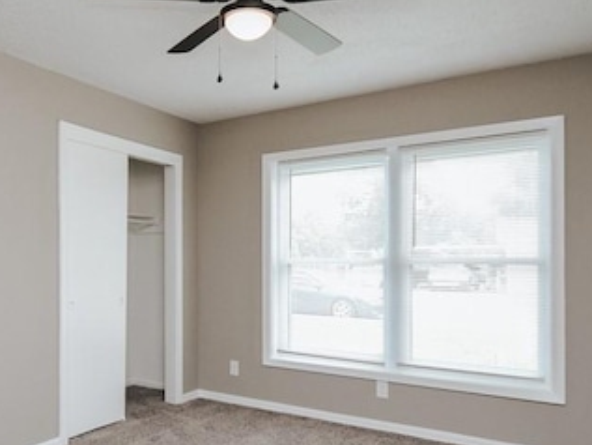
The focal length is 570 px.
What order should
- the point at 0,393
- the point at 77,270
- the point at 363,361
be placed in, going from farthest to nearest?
the point at 363,361 > the point at 77,270 > the point at 0,393

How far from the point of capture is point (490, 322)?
4.08m

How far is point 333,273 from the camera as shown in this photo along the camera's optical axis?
4613mm

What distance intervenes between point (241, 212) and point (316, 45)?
2354mm

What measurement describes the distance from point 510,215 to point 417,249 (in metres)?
0.62

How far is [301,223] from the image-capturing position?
4772 millimetres

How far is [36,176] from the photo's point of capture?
3388 millimetres

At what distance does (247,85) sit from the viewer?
409cm

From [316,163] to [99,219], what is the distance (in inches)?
69.8

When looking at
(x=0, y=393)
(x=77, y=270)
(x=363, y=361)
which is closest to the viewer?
(x=0, y=393)

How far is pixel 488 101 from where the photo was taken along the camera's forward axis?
162 inches

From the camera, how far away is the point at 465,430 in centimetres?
402

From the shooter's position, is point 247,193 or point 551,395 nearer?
point 551,395

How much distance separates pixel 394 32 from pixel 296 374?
262 centimetres

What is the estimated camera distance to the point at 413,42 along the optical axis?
11.5 ft

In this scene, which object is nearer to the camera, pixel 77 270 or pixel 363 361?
pixel 77 270

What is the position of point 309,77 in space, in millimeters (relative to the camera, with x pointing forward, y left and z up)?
(3996, -60, 963)

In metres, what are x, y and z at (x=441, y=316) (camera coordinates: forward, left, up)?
(4.22, -0.98, -0.67)

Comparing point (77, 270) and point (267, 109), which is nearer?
point (77, 270)

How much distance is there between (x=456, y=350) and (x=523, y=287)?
604mm

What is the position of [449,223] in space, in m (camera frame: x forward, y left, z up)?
(4.21, -1.01, -0.02)

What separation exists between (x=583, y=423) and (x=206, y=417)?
2462 millimetres

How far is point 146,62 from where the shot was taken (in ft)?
11.6
